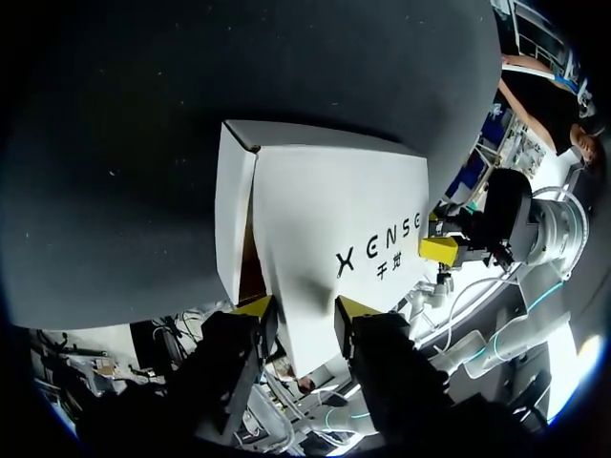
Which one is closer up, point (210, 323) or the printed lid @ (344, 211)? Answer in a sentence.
Of point (210, 323) and the printed lid @ (344, 211), the lower depth value goes to point (210, 323).
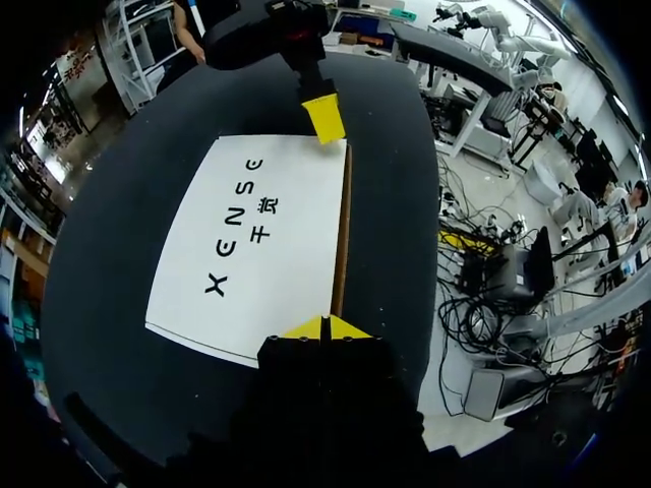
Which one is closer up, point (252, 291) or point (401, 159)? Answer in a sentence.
Of point (252, 291) and point (401, 159), the lower depth value goes to point (252, 291).
